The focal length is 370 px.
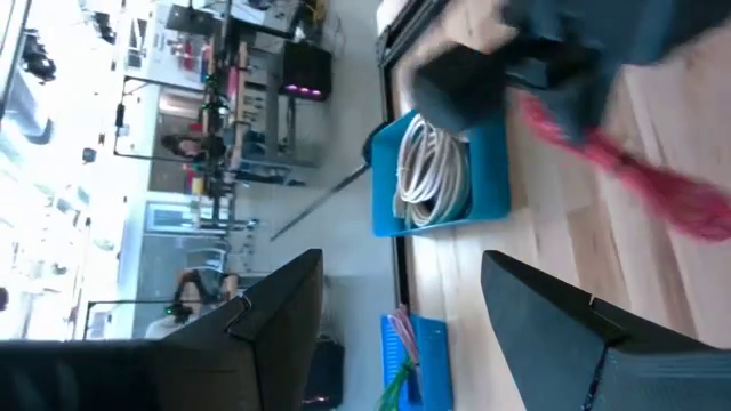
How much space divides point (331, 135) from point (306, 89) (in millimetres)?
522

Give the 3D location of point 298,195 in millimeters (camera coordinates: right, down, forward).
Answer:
(-795, -151, 4228)

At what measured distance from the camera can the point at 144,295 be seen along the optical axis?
3680 mm

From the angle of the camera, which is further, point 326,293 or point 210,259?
point 210,259

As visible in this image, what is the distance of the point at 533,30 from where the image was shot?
0.202m

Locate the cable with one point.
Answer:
[657,188]

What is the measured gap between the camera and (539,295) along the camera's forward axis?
0.075 m

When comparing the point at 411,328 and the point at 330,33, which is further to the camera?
the point at 330,33

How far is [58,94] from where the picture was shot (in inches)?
141.05

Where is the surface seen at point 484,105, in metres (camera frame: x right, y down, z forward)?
(0.062, -0.055, 0.197)

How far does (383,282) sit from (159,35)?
3701mm

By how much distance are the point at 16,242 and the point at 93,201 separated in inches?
26.63

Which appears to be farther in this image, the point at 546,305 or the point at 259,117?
the point at 259,117

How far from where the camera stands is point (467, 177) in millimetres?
493

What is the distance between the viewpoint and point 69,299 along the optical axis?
3427 millimetres

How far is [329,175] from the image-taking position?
349.8 centimetres

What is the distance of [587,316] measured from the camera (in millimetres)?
67

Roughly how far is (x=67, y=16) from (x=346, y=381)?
445.6cm
